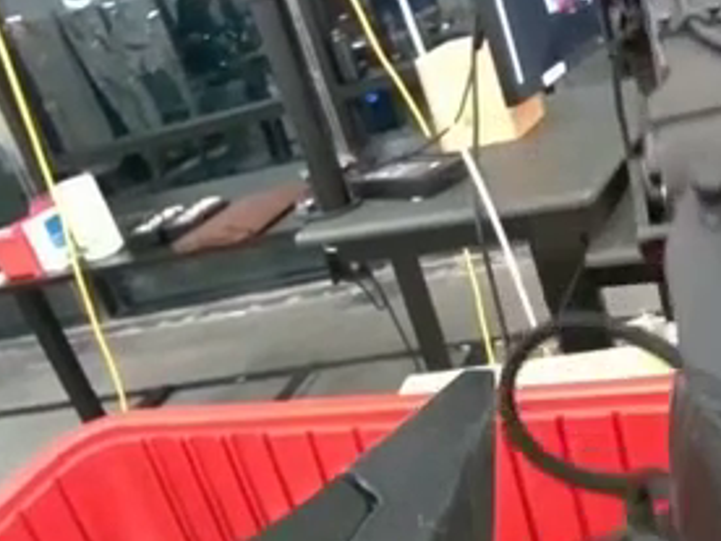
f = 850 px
[INFO] the spot at (562,150) distance from viewpoint: 1180 mm
[INFO] the spot at (463,476) camera depth: 74 mm
[INFO] distance from the spot at (562,150) to the spot at (338,260): 362 mm
[INFO] closer one (the spot at (338,260), the spot at (244,393)): The spot at (338,260)
[INFO] the spot at (591,254) depth value: 1003 mm
[INFO] closer: the spot at (536,145) or the spot at (437,474): The spot at (437,474)
